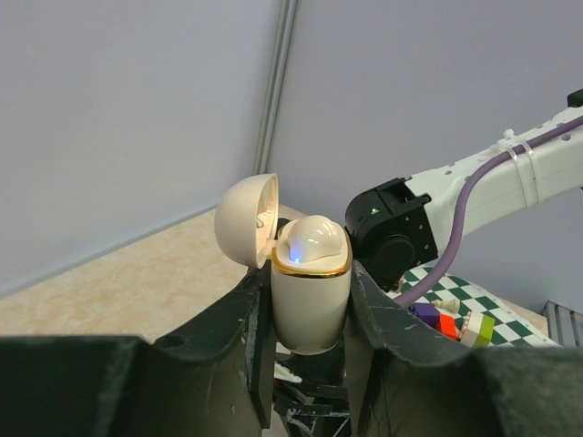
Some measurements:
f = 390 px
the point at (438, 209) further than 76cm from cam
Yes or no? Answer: no
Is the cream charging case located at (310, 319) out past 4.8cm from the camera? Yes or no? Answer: yes
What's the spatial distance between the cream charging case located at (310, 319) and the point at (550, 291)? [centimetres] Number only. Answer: 88.0
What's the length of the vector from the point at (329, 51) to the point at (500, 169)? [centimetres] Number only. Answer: 64.5
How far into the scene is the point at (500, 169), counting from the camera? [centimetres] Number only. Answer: 32.2
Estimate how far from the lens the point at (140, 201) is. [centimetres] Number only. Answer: 73.7
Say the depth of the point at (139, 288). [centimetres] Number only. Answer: 60.6
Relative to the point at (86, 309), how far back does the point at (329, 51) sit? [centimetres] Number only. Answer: 32.4
